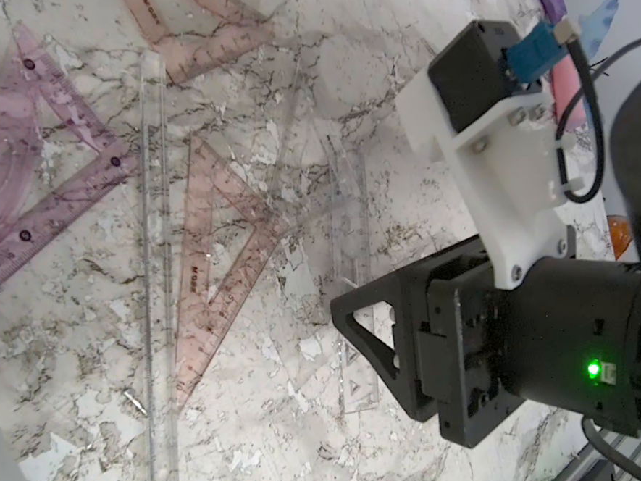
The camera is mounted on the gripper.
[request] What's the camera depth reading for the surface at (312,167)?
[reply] 11.9 inches
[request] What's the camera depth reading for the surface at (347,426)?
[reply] 11.1 inches
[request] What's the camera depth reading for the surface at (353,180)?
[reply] 12.8 inches
